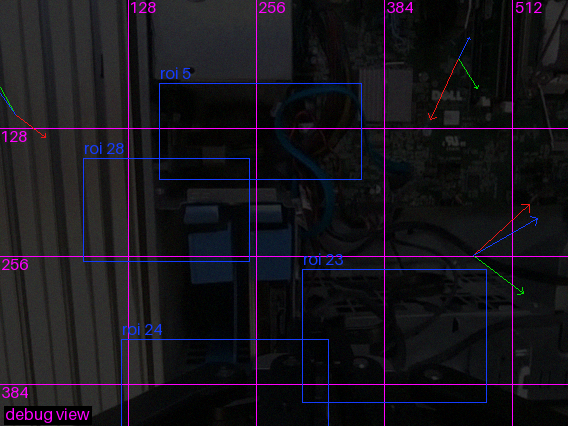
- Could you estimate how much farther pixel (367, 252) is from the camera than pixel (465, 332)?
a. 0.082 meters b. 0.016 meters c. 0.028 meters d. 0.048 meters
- a
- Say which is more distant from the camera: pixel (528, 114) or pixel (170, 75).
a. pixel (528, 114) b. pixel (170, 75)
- a
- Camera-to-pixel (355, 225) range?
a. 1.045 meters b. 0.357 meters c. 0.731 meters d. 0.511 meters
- b
